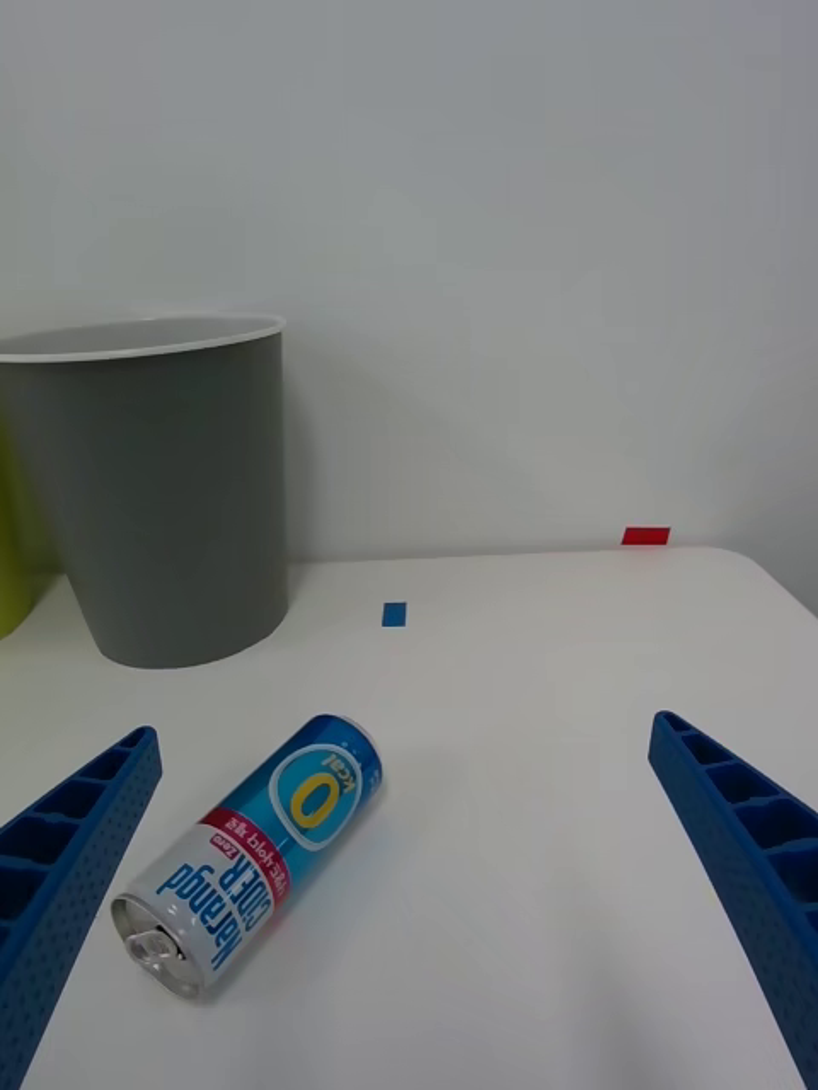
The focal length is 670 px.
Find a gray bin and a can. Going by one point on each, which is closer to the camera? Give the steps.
Gray bin: pixel (161, 493), depth ~ 42.6 cm
Can: pixel (256, 855), depth ~ 28.6 cm
Comparison: 28.6 < 42.6
Closer to the camera: can
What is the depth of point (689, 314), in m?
0.56
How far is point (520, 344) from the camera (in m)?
0.57
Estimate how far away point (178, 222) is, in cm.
52.5
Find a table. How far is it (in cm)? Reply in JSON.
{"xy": [512, 956], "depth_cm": 28.8}
